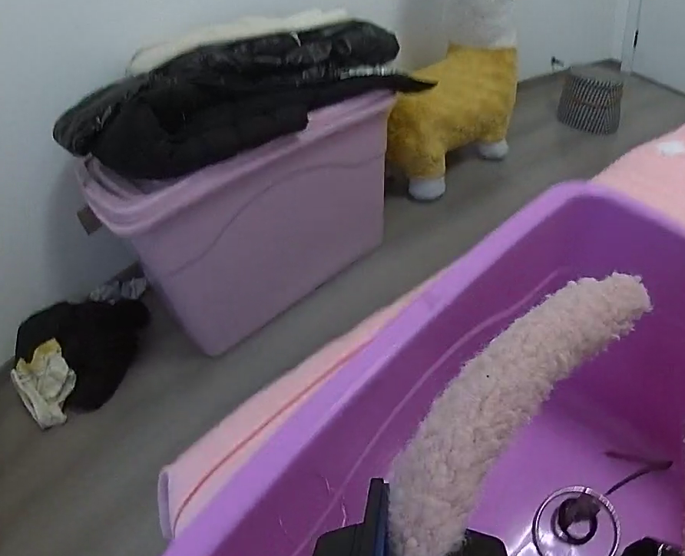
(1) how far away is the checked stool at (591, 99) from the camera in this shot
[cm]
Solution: 166.4 cm
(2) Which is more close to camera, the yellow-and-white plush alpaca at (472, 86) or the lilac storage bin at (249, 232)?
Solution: the lilac storage bin
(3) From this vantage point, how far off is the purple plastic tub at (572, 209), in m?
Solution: 0.278 m
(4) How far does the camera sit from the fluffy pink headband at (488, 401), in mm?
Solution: 101 mm
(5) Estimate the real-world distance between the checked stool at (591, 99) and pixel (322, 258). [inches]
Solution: 53.6 in
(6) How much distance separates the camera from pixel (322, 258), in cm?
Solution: 117.4 cm
